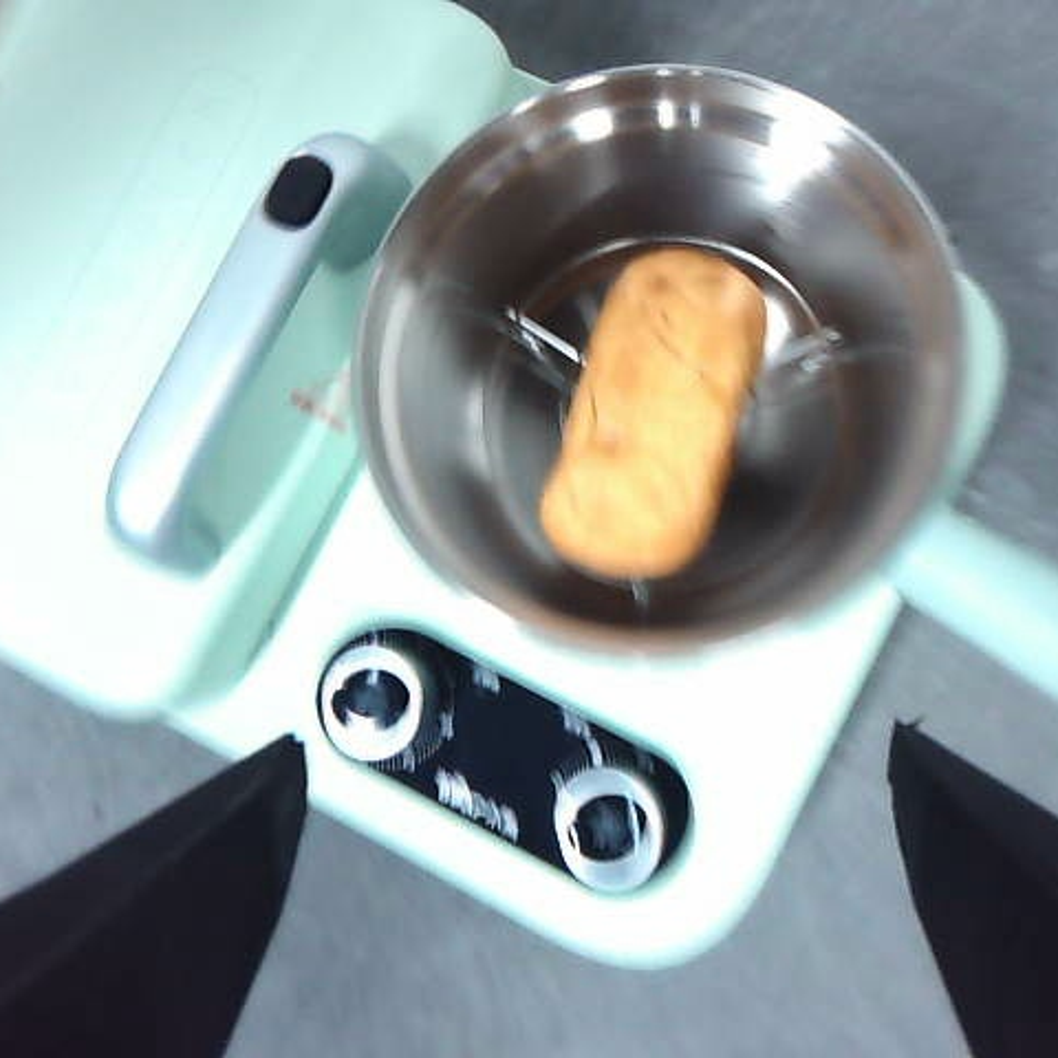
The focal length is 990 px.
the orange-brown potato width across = 4.4 cm
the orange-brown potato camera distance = 25.0 cm
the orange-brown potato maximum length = 8.8 cm
